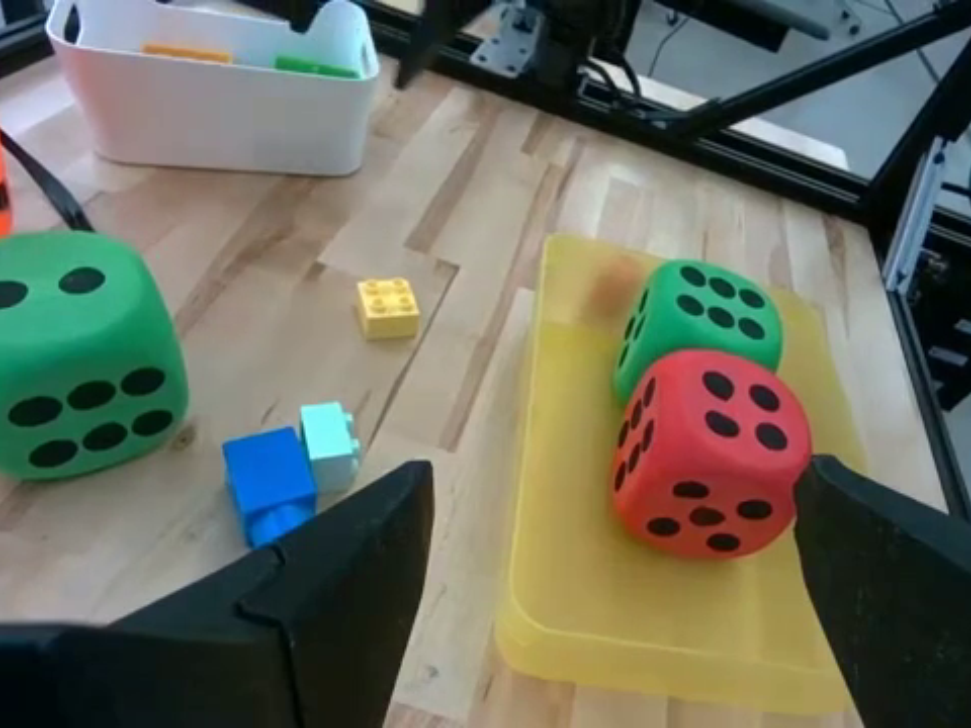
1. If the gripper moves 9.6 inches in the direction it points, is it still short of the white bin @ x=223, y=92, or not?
Yes.
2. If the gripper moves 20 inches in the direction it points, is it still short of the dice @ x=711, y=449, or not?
No.
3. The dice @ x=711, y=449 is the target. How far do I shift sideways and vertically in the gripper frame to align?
Right 6.2 centimeters / down 8.0 centimeters.
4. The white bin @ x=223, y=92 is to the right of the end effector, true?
No.
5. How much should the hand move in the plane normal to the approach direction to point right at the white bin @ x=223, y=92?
Left 22.5 centimeters / up 8.2 centimeters.
